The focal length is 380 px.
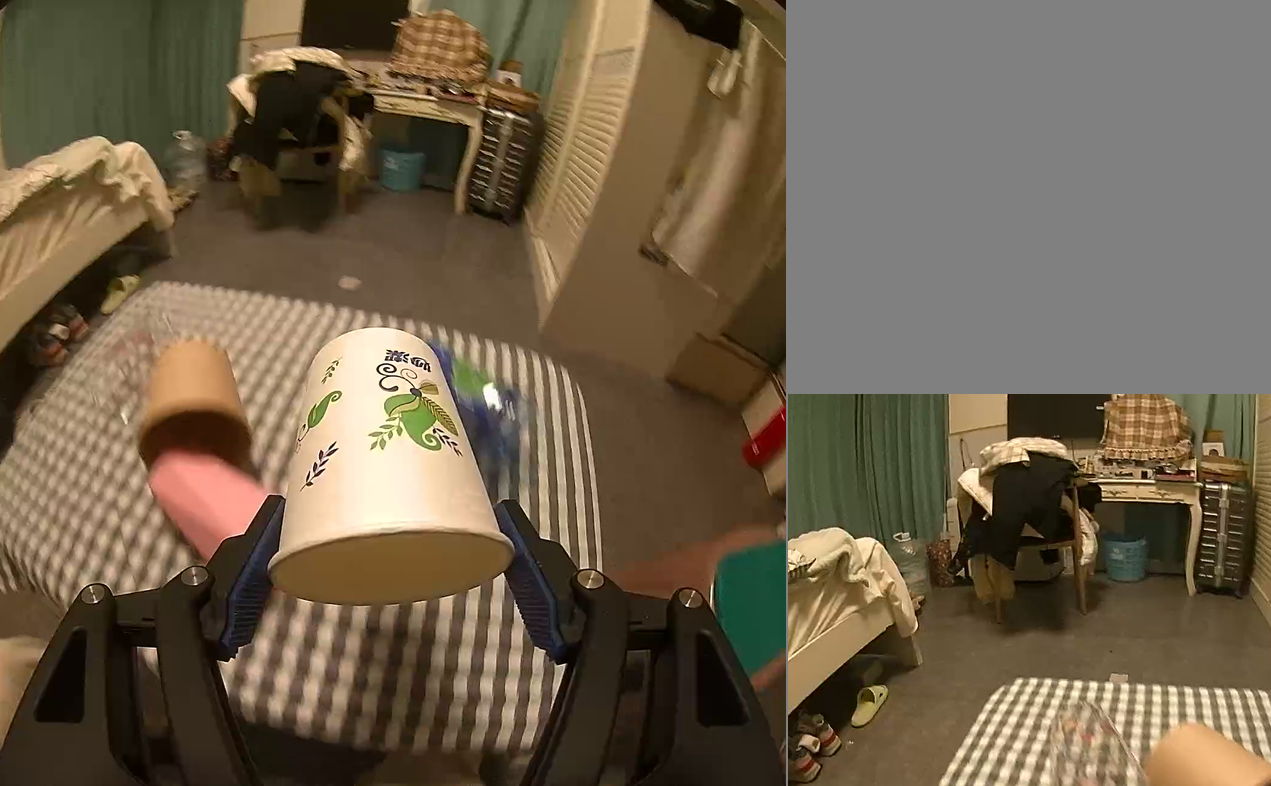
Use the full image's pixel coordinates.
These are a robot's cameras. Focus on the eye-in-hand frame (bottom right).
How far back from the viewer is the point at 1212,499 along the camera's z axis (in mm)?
2068

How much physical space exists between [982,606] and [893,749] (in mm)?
1280

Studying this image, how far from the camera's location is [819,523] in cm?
290.5

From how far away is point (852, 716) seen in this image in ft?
4.445

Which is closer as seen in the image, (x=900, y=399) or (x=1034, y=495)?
(x=1034, y=495)

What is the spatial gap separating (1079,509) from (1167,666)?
3.014ft

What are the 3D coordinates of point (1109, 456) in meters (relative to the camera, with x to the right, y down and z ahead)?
(0.476, -0.895, 2.399)

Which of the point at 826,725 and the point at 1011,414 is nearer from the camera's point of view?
the point at 826,725

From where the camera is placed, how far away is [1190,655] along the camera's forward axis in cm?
154.1

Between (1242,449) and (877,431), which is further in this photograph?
(877,431)

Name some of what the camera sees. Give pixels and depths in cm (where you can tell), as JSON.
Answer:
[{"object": "desk", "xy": [1153, 491], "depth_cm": 216.2}, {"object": "clear glass", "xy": [1090, 766]}]

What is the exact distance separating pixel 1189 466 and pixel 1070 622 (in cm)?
130.6

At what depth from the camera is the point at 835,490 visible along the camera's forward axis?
120.05 inches

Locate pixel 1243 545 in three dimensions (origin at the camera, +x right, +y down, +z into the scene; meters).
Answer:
(1.260, -0.331, 2.080)

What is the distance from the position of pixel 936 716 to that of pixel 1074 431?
2134 millimetres

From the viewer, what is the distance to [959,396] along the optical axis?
9.440 ft

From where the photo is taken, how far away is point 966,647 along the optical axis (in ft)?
6.016

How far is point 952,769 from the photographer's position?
1.099ft
